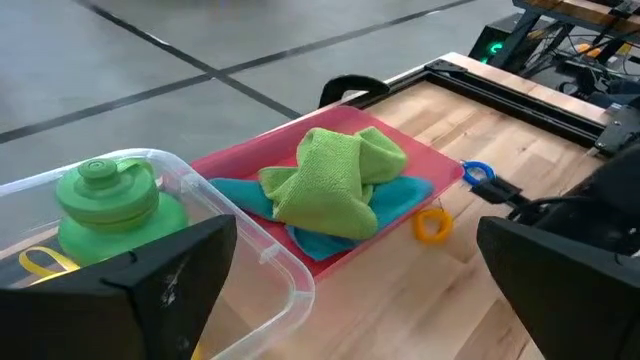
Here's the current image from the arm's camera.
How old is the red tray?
The photo can't show that.
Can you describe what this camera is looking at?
The camera looks over a wooden tabletop with a clear plastic bin and a shallow red tray on it, and dark gripper fingers show at the edges. The bin holds a green container, and folded cloths lie in the tray. A grey floor with dark lines is visible beyond the table.
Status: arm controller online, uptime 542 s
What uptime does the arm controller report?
542 s
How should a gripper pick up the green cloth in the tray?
Pinch a raised fold near the top and lift it slowly, so the cloth underneath stays in place.
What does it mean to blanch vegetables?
Boil them briefly, then cool them in ice water.
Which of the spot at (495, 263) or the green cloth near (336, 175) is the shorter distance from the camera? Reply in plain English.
Going with the spot at (495, 263).
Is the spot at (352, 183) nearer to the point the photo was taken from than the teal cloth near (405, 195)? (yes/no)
Yes.
